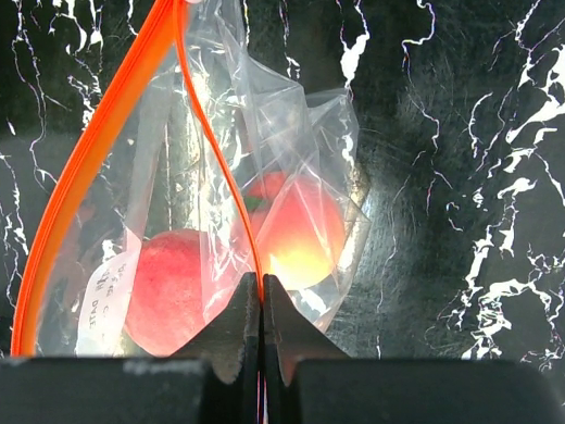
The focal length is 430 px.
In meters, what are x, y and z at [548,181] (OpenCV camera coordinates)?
(0.170, -0.020, 0.277)

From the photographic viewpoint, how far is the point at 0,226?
36.7 centimetres

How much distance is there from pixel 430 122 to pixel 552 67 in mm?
71

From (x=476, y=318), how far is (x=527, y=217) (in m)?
0.085

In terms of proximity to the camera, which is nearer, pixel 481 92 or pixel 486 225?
pixel 481 92

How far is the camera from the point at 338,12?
260 millimetres

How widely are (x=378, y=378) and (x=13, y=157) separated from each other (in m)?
0.383

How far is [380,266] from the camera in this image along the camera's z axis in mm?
320

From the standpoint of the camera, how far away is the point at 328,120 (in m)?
0.285

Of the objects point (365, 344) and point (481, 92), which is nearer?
point (481, 92)

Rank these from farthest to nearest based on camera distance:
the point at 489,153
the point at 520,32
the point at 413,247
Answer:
the point at 413,247 → the point at 489,153 → the point at 520,32

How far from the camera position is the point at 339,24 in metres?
0.263

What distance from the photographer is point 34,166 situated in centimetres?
33.7

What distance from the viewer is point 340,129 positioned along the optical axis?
0.941ft

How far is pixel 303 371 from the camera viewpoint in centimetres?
3.5

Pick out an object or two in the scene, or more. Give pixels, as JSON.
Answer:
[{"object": "zip-top bag", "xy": [284, 124]}]

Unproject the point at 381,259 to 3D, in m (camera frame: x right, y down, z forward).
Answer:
(0.073, 0.035, 0.318)

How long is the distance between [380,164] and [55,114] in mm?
243
